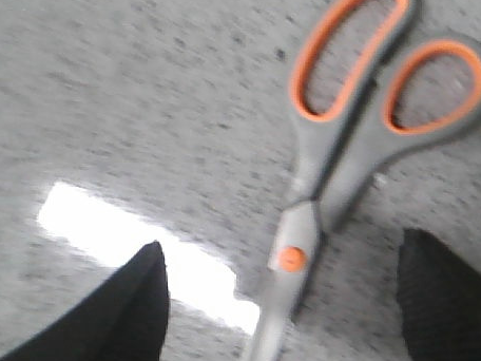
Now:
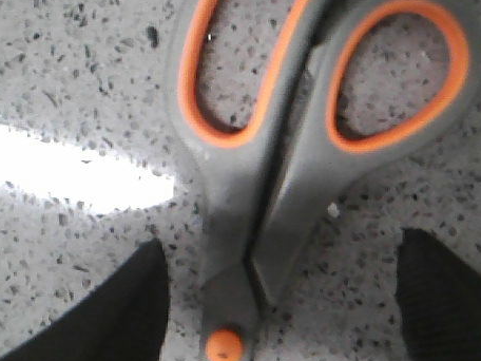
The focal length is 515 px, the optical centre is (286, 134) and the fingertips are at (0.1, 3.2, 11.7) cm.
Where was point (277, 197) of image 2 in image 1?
[342, 159]
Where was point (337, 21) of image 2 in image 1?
[399, 53]
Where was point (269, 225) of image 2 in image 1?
[333, 178]
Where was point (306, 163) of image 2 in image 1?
[364, 137]
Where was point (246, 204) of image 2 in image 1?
[320, 162]
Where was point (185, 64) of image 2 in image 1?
[297, 69]
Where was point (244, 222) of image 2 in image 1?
[317, 173]
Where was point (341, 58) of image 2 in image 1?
[399, 75]
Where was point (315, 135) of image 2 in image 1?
[374, 120]
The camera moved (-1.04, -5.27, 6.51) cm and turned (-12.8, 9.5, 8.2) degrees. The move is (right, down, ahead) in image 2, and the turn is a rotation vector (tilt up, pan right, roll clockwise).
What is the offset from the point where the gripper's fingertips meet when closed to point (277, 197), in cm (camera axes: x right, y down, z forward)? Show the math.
In image 1: (342, 159)
Lens distortion: small
Corrected for the turn = (342, 159) rotated by (12.8, -9.5, -8.2) degrees = (251, 41)
Disparity in y = 41 - 197 = -156 px
Pixels from centre = 41 - 134 = -93 px
Depth = (focal length * move down - pixels from centre * move ahead) / disparity = (515 * (-5.27) - (-93) * 6.51) / (-156) = (-2714.05 - (-605.43)) / (-156) = -2108.62 / (-156) = 13.5 cm
Right of the camera = (x - centre x) * depth / focal length = (277 - 286) * 13.5 / 515 = -0.2 cm
Down from the camera = (y - centre y) * depth / focal length = (197 - 134) * 13.5 / 515 = 1.7 cm
From the fingertips = (right, down, depth) - fingertips = (-0.2, 1.7, 13.5) - (0.1, 3.2, 11.7) = (-0.3, -1.5, 1.8) cm
Between the fingers? no
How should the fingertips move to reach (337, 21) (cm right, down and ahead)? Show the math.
In image 1: (399, 53)
Lens distortion: small
Corrected for the turn = (399, 53) rotated by (12.8, -9.5, -8.2) degrees = (295, -78)
Disparity in y = -78 - 21 = -99 px
Pixels from centre = -78 - 134 = -212 px
Depth = (focal length * move down - pixels from centre * move ahead) / disparity = (515 * (-5.27) - (-212) * 6.51) / (-99) = (-2714.05 - (-1380.12)) / (-99) = -1333.93 / (-99) = 13.5 cm
Right of the camera = (x - centre x) * depth / focal length = (337 - 286) * 13.5 / 515 = 1.3 cm
Down from the camera = (y - centre y) * depth / focal length = (21 - 134) * 13.5 / 515 = -3.0 cm
From the fingertips = (right, down, depth) - fingertips = (1.3, -3.0, 13.5) - (0.1, 3.2, 11.7) = (1.2, -6.2, 1.8) cm
Between the fingers? no
